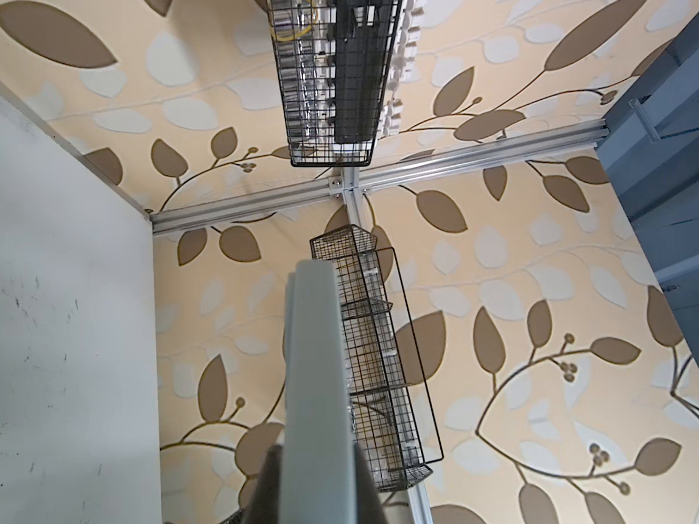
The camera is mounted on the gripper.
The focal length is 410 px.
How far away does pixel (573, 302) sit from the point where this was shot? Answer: 79.8 centimetres
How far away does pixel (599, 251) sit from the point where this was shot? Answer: 82.5 centimetres
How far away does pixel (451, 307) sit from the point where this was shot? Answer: 79.4 centimetres
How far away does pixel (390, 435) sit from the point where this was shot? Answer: 69.0 centimetres
